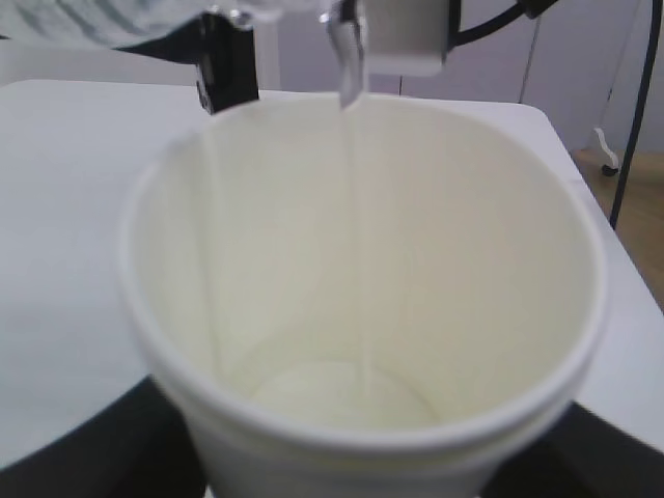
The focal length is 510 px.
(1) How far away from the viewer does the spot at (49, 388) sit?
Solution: roughly 27 centimeters
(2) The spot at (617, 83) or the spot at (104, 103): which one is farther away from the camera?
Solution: the spot at (617, 83)
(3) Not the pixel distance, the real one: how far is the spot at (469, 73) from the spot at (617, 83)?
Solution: roughly 56 centimeters
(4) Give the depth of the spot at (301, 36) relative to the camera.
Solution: roughly 169 centimeters
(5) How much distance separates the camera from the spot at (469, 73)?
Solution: roughly 180 centimeters
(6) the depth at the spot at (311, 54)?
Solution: roughly 171 centimeters
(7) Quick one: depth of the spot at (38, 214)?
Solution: roughly 41 centimeters
